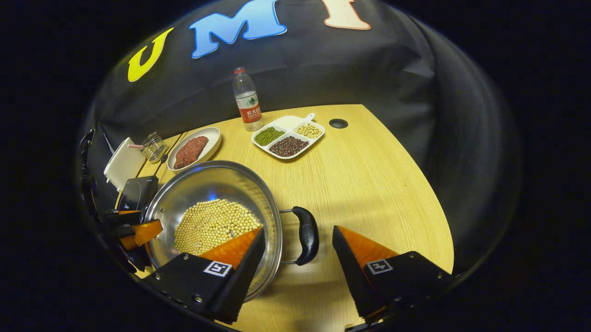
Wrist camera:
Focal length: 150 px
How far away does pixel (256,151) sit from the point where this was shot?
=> 35.9 centimeters
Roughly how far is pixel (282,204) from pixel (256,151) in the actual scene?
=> 18.3 centimeters
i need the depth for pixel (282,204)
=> 24.4 centimeters
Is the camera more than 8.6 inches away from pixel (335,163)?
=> yes
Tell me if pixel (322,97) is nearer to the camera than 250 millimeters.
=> no
